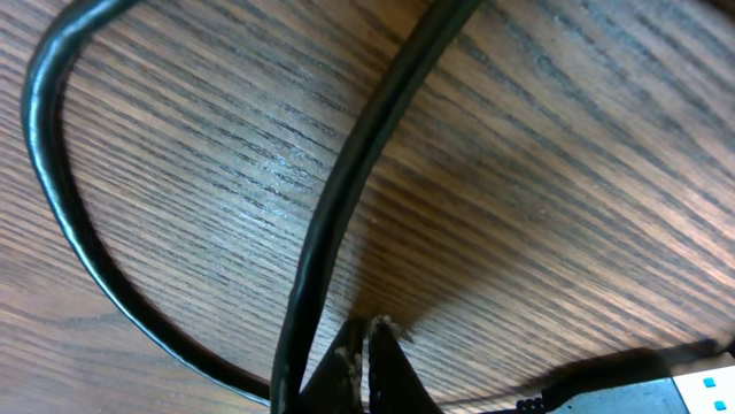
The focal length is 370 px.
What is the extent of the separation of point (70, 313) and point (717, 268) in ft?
0.520

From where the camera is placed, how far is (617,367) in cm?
8.8

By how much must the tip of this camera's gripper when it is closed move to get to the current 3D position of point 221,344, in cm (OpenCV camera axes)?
(-4.1, 0.5, 1.0)

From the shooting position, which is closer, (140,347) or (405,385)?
(405,385)

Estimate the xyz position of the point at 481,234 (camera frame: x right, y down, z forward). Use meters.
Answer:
(0.022, 0.005, 0.073)

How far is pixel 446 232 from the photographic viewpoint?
0.074m

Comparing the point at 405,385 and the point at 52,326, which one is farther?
the point at 52,326

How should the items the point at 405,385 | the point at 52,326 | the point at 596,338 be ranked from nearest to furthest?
the point at 405,385
the point at 596,338
the point at 52,326

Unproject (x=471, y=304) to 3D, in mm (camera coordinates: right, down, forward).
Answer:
(23, 22, 84)

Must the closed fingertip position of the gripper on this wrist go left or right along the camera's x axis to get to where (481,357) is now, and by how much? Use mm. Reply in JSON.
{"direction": "right", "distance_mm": 29}

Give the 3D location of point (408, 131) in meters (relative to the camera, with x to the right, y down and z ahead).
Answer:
(0.007, -0.013, 0.064)

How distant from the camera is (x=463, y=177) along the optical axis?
6.7 centimetres

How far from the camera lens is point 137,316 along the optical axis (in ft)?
0.331

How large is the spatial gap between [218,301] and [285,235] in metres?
0.031

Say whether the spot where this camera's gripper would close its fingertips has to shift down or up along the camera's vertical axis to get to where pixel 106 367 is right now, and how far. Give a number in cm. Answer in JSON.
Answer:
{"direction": "down", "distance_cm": 1.9}

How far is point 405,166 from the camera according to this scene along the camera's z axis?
0.067 metres

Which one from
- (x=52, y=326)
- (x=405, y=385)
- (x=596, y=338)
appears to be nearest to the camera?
(x=405, y=385)

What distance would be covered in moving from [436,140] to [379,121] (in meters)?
0.011

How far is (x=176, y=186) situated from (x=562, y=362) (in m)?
0.098

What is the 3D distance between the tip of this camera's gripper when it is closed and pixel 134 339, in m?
0.071

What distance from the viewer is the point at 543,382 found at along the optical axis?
0.096m

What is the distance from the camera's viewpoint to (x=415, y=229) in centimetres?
7.5

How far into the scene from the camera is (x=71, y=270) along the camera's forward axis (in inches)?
3.78

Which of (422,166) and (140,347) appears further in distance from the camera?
(140,347)

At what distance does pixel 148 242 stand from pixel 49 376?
0.090 m

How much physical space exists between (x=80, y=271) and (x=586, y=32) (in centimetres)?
12.2

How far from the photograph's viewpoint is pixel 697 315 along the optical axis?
77 millimetres
